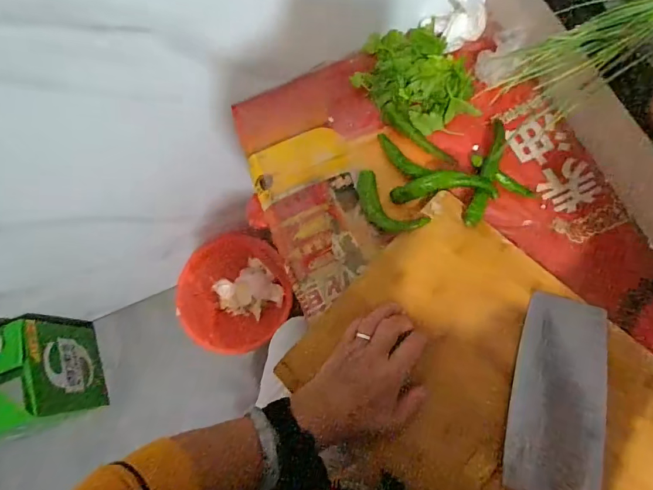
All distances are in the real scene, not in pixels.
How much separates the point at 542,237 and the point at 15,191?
900 millimetres

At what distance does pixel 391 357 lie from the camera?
42.4 centimetres

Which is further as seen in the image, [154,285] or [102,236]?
[154,285]

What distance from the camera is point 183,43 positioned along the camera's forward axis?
40.89 inches

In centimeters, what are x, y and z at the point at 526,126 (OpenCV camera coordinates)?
(26.2, -15.5, 53.3)

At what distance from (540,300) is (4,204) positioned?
90.1cm

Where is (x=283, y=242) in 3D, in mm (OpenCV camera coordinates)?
(-55, -3, 519)

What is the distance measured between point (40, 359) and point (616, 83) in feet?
3.599

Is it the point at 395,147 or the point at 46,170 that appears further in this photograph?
the point at 46,170

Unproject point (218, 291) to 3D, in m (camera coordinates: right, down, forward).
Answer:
(-0.259, 0.112, 0.979)

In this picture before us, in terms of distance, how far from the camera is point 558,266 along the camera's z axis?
48.5cm

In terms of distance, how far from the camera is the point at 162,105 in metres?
1.070

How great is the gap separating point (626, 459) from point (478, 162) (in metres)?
0.355

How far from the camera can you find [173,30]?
3.297 feet

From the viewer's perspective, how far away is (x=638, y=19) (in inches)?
15.63

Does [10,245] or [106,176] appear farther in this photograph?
[106,176]

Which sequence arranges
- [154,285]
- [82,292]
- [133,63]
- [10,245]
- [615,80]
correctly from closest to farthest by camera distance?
1. [615,80]
2. [10,245]
3. [133,63]
4. [82,292]
5. [154,285]

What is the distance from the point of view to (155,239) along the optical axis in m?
1.196

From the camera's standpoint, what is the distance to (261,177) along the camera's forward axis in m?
0.543

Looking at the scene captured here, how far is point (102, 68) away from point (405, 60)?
692 millimetres

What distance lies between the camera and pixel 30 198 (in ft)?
2.669

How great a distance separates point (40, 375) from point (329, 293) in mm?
742

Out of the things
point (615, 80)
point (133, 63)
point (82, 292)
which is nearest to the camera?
point (615, 80)
